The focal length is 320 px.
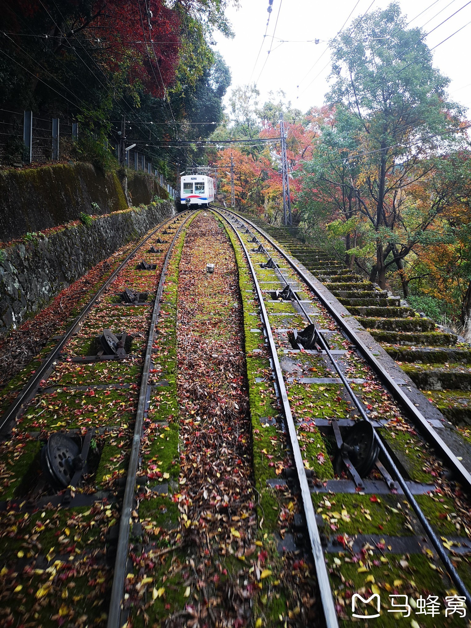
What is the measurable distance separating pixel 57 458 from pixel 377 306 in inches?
274

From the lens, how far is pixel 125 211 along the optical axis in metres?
15.0

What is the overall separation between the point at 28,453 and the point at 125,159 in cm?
1859

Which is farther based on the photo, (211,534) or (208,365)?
(208,365)

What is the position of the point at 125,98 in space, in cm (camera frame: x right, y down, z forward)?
(-584, -1144, 1708)

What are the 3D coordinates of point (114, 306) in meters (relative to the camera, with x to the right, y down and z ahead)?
(-2.78, -0.18, 7.38)

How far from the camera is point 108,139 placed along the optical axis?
16375 mm

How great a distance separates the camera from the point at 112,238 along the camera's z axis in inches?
507

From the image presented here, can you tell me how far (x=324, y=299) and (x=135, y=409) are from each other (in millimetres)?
5182

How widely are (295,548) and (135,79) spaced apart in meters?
17.7

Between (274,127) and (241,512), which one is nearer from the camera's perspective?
(241,512)

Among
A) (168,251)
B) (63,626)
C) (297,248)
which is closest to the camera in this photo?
(63,626)

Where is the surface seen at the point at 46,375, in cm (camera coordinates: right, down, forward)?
(-283, 92, 481)

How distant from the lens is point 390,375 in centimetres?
486

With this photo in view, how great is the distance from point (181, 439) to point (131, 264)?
8.03m

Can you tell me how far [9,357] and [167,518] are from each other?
14.3ft

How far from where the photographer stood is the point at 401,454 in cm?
351

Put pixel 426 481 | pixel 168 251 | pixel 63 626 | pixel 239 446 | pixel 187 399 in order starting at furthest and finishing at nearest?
pixel 168 251 > pixel 187 399 > pixel 239 446 > pixel 426 481 > pixel 63 626

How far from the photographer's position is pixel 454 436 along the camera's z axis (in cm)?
384

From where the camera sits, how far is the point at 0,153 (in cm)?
846

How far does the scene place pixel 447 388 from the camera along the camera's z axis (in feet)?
16.2

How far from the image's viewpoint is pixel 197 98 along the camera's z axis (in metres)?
23.8

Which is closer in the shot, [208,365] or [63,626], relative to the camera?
[63,626]
